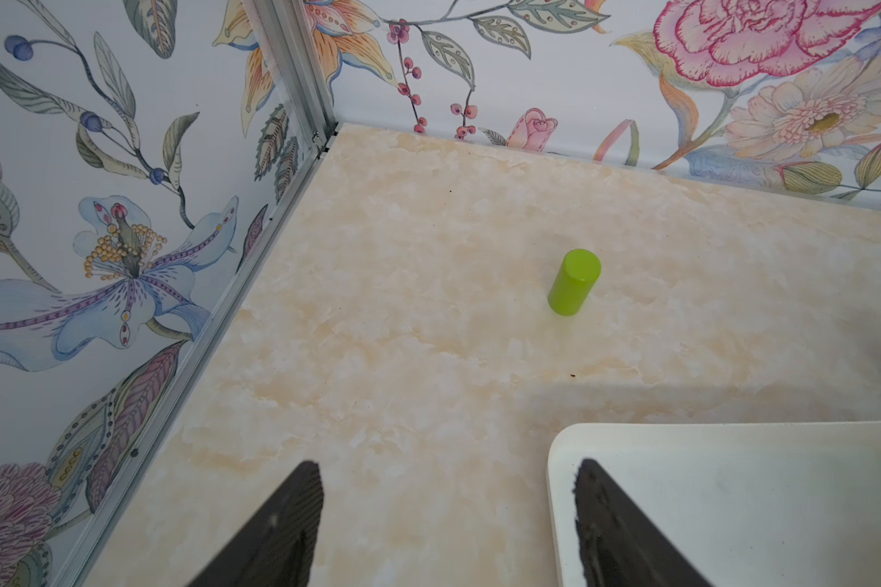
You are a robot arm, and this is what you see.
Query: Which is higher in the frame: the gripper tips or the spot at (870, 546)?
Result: the gripper tips
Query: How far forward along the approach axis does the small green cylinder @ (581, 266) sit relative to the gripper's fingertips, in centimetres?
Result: about 20 centimetres
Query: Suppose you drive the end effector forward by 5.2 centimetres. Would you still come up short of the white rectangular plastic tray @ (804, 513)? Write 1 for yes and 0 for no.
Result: 1
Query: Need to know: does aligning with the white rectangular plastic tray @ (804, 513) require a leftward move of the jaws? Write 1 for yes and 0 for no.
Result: 0
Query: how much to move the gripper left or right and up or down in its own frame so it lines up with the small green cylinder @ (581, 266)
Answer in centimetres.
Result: right by 10 centimetres; down by 4 centimetres
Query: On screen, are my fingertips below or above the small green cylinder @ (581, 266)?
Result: below
